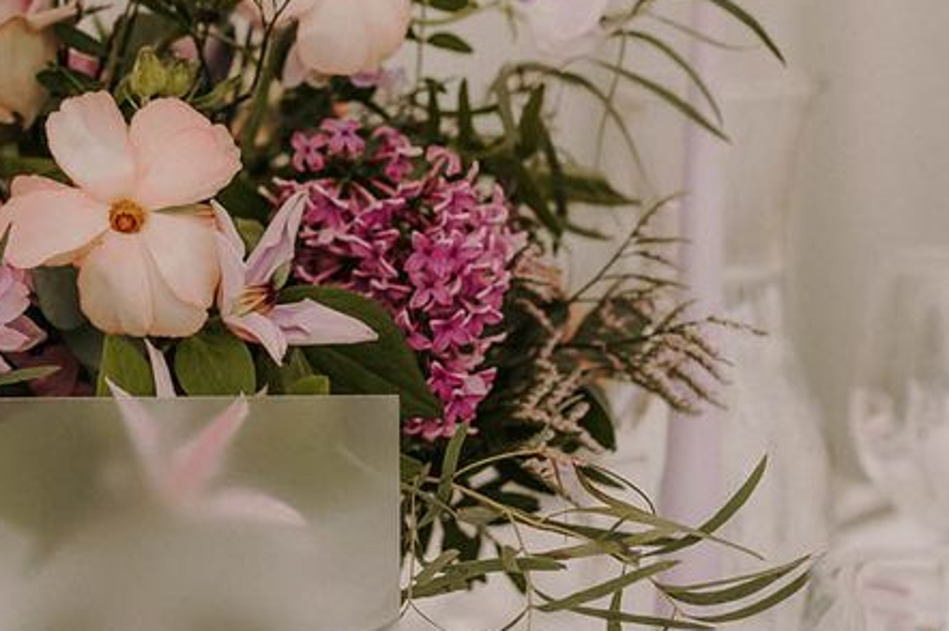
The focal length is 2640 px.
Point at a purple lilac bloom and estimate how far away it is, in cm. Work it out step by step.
Location: (411, 250)
Opposite edges: (331, 119), (492, 380)
Size in pixels = sqrt((492 - 331)^2 + (380 - 119)^2) = 307 px
True size ≈ 8.8 cm
Depth = focal length * true size / size in pixels = 2640 * 8.8 / 307 = 75.7 cm
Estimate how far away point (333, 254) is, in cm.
76.3
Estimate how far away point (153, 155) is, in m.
0.69
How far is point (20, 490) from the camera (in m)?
0.66
